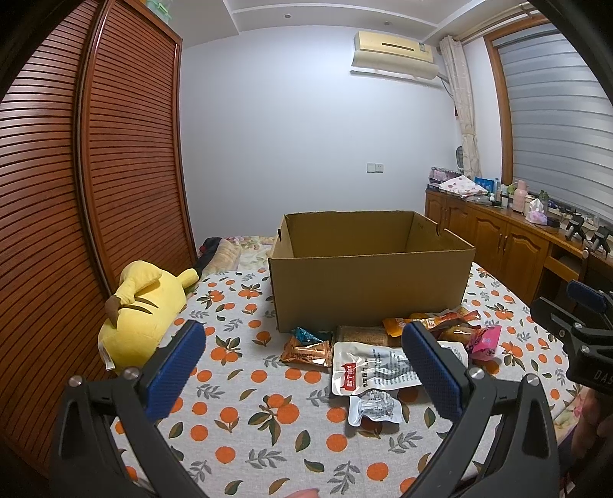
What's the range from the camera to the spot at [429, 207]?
approx. 217.1 centimetres
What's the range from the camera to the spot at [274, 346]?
approx. 31.2 centimetres
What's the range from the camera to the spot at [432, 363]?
approx. 7.4 centimetres
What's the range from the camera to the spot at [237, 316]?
approx. 37.8 centimetres
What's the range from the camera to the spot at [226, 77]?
approx. 167.4 centimetres
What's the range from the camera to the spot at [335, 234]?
approx. 51.9 centimetres
